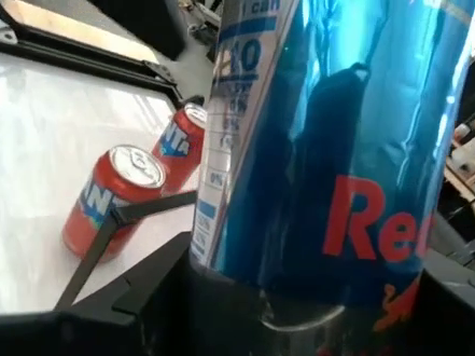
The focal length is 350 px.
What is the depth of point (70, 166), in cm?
44.1
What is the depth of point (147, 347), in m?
0.066
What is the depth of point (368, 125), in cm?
7.0
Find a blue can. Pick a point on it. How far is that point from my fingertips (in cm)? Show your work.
Where the fingertips would meet: pixel (279, 253), depth ~ 10.9 cm
Blue can: pixel (337, 84), depth ~ 7.0 cm
Forward = object depth - fingertip depth = 7.0 - 10.9 = -3.9 cm
Right of the fingertips ~ 0.8 cm
Down from the fingertips ~ -4.0 cm
Total distance = sqrt(forward**2 + right**2 + down**2) = sqrt((-3.9)**2 + 0.8**2 + (-4.0)**2) = 5.6 cm
